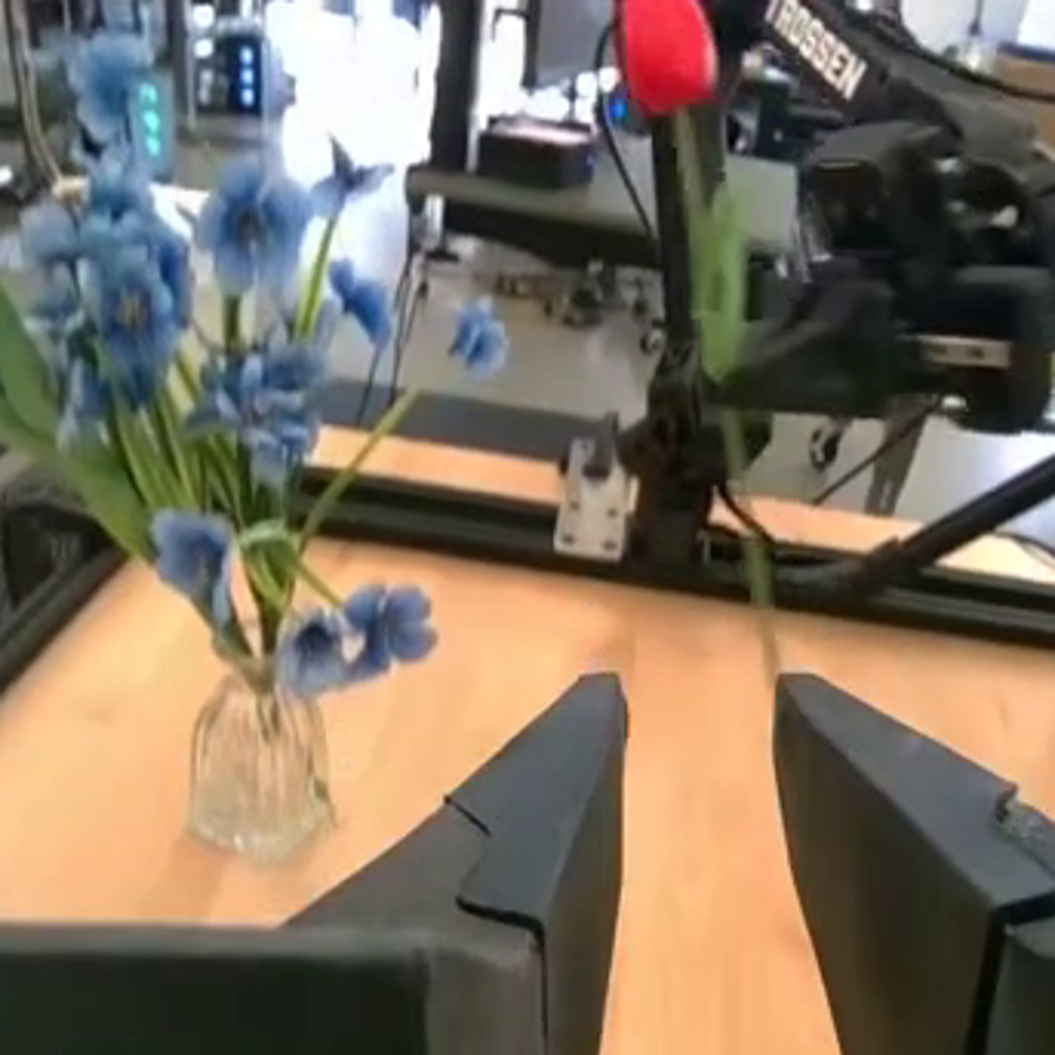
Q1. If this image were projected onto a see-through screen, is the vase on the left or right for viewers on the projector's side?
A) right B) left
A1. B) left

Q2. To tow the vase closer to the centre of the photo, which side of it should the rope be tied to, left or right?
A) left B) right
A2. B) right

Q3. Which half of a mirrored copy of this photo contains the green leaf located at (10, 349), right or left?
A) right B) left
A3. A) right

